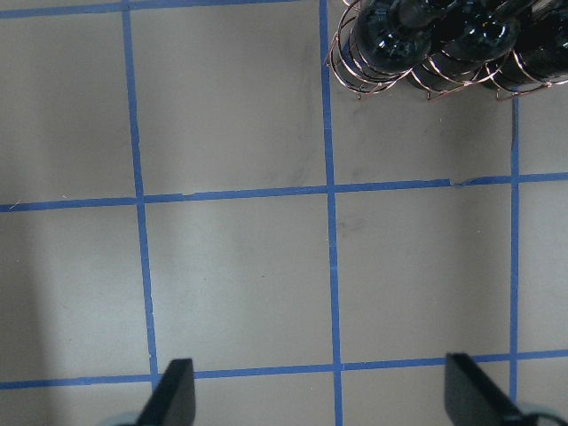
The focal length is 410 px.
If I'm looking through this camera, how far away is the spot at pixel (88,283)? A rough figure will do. 54 cm
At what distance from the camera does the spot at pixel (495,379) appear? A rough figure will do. 56 cm
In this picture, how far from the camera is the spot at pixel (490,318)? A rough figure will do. 55 cm
